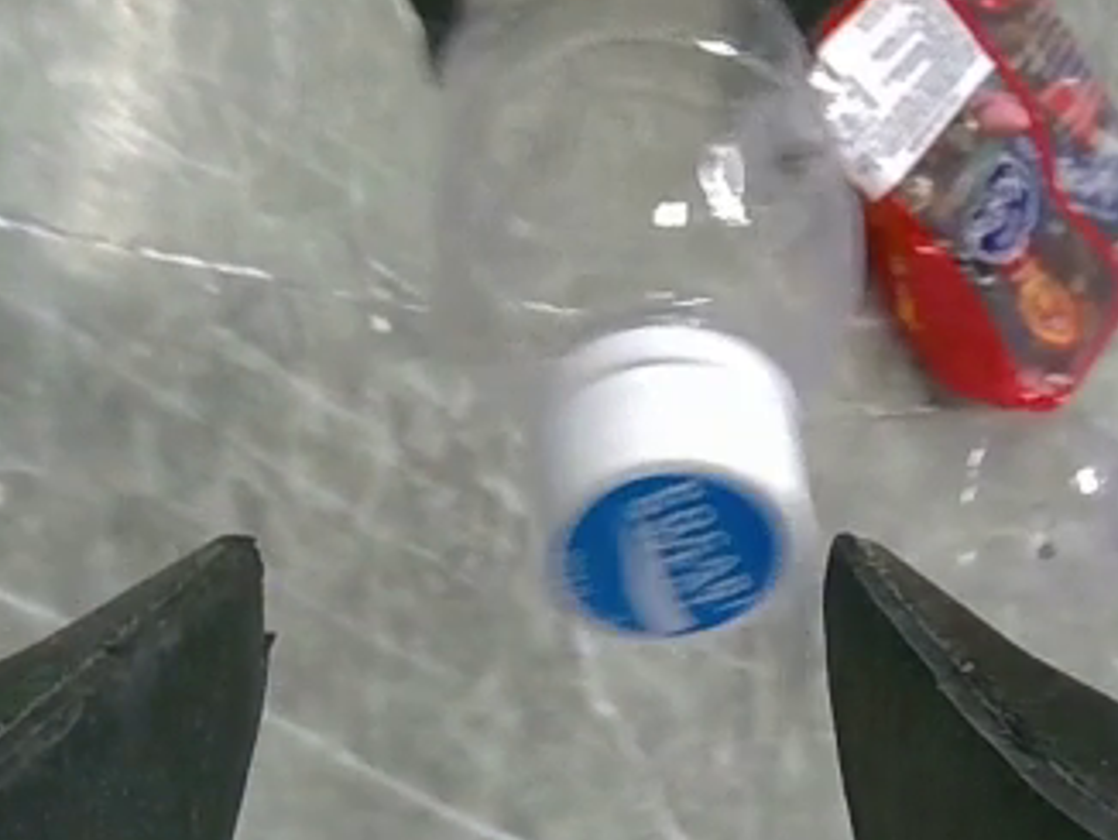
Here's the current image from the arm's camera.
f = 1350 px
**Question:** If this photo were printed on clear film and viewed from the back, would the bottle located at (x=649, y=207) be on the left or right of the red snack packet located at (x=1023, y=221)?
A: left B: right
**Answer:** B

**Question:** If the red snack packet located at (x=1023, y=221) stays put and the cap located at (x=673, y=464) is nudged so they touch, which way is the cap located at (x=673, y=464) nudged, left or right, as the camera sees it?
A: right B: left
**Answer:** A

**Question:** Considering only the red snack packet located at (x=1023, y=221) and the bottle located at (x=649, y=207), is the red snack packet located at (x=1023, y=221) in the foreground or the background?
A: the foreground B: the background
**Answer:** B

